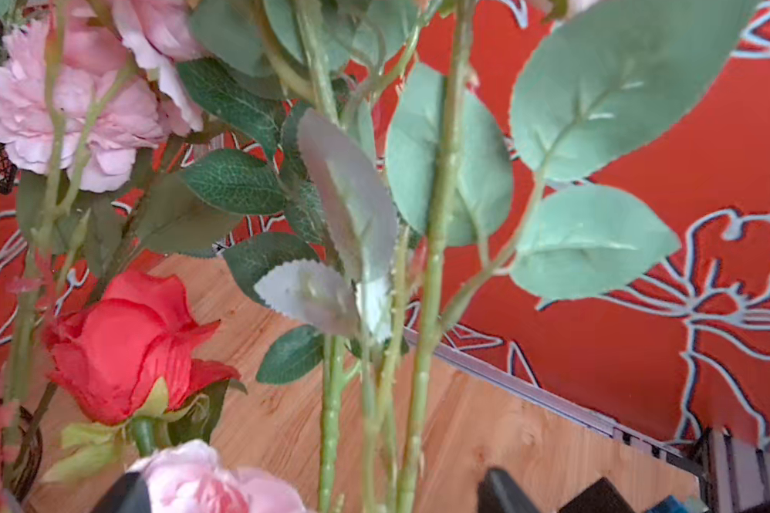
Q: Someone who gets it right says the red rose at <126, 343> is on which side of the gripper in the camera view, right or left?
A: left
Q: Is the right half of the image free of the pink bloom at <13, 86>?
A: yes
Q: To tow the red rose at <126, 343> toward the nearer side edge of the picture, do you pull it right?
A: no
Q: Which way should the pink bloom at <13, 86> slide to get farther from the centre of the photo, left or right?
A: left
